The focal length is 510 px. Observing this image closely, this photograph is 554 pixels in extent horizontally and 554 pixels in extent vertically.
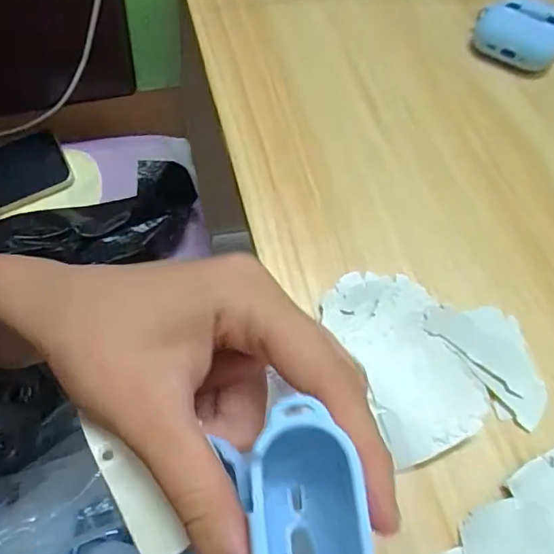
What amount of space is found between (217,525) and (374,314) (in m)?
0.208

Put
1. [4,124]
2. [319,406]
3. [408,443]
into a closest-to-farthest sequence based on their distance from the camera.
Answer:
1. [319,406]
2. [408,443]
3. [4,124]

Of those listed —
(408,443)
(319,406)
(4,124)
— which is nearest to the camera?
(319,406)

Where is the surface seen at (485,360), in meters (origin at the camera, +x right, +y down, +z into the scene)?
(0.122, 0.051, 0.321)

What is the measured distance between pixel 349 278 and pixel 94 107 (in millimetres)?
380

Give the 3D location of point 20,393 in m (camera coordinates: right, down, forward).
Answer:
(-0.125, 0.057, 0.230)

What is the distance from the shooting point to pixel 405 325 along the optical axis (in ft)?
1.028

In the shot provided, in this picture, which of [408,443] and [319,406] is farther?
[408,443]

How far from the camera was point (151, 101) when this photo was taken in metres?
0.571

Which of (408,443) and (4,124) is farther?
(4,124)

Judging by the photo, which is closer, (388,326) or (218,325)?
(218,325)

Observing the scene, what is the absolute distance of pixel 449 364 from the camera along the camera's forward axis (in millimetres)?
308

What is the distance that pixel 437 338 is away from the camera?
31.5cm

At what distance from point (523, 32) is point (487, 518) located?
14.25 inches

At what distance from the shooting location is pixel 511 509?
28.2cm

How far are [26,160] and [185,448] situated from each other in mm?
516

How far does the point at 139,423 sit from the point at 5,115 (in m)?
0.507

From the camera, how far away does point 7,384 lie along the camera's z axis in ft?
0.743

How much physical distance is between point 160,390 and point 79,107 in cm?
51.0

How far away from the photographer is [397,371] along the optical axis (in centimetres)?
29.5

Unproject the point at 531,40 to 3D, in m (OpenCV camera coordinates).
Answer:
(0.196, -0.184, 0.436)

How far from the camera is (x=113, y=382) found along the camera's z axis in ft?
0.456

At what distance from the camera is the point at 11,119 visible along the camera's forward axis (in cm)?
52.4
